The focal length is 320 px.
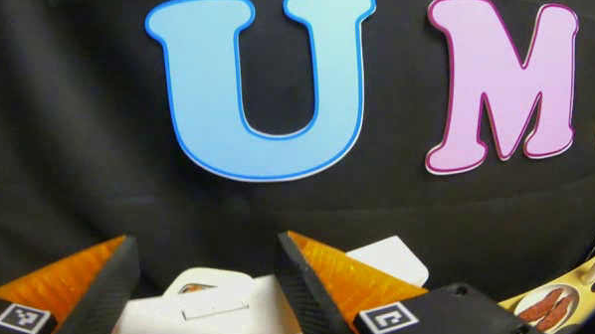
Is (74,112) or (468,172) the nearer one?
(74,112)

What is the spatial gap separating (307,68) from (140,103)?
24.1 cm

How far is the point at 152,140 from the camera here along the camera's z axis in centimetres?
42.0

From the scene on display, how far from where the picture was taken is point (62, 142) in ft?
1.293

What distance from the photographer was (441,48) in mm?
404

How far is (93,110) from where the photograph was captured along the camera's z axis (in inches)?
15.31

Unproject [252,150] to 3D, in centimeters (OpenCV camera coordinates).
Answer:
(-6.2, -2.6, 43.5)

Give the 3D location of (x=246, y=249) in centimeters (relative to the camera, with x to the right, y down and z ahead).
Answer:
(-7.4, 15.3, 50.0)

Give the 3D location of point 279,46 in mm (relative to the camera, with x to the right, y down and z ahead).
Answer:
(-19, -177, 388)

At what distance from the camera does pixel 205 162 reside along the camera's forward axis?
433mm

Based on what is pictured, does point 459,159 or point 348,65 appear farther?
point 459,159

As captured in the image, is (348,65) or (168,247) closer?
(348,65)

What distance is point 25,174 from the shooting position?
40.3cm

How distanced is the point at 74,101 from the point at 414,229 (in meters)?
0.590

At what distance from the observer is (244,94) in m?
0.407

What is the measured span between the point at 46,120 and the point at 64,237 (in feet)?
0.836

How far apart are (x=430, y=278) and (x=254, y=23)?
60.8 cm

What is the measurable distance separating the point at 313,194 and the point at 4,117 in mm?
532

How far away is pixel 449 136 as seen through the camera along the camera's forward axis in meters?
0.451

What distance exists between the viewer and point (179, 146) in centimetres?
42.6

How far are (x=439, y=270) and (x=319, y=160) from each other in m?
0.379
